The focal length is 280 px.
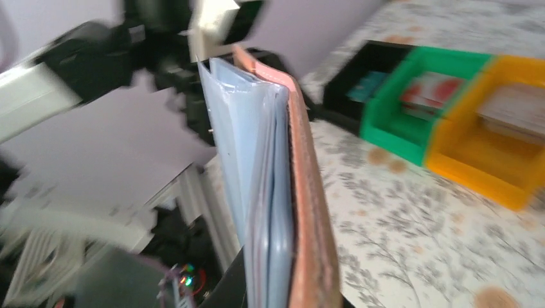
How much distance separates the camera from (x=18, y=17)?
0.488m

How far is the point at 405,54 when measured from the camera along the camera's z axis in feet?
1.622

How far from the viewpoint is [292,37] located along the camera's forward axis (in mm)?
719

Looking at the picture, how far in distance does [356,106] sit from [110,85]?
44.9 centimetres

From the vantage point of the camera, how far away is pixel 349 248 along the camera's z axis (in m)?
0.424

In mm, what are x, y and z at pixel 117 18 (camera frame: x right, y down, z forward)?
(-311, -276, 545)

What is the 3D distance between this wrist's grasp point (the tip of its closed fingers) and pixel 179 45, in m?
0.249

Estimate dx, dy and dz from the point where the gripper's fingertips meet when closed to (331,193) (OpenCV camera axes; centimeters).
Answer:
(10.2, 3.3, 40.3)

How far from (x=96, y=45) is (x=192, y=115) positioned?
11.4cm

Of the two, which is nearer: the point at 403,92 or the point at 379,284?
the point at 379,284

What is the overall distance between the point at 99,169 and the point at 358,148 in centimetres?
63.5

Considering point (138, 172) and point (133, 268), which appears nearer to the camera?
point (133, 268)

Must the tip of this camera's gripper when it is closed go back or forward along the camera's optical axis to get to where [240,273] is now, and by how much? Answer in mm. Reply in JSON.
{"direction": "back", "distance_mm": 28}

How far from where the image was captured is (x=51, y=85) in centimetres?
26.7

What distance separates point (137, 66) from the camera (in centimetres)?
28.0

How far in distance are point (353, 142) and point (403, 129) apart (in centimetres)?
9.2

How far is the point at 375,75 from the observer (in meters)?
0.577

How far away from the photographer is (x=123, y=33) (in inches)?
10.36

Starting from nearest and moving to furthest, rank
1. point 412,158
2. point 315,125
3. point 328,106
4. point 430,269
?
point 430,269 < point 412,158 < point 328,106 < point 315,125

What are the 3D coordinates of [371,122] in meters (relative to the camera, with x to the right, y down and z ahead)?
(0.168, -0.059, 0.473)

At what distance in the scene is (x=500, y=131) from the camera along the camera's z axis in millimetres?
390

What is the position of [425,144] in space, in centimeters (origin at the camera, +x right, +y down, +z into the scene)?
(21.7, -1.7, 39.2)

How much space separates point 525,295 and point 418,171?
0.630 feet

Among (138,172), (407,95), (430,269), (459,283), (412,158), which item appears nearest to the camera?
(459,283)

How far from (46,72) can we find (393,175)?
469 mm

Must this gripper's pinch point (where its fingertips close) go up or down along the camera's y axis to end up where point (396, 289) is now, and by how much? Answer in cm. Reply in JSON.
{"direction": "down", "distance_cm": 14.2}

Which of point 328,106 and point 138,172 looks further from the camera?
point 138,172
